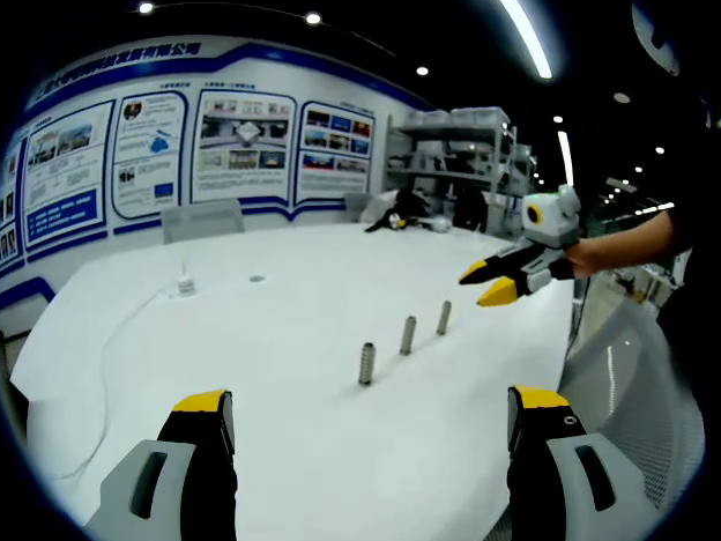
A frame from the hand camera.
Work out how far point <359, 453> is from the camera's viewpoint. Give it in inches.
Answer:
About 7.2 in
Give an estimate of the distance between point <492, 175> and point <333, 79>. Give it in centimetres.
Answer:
About 193.9 cm
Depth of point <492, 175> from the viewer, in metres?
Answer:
About 1.903 m
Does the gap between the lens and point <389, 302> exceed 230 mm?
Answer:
Yes
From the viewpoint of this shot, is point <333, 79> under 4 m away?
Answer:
Yes
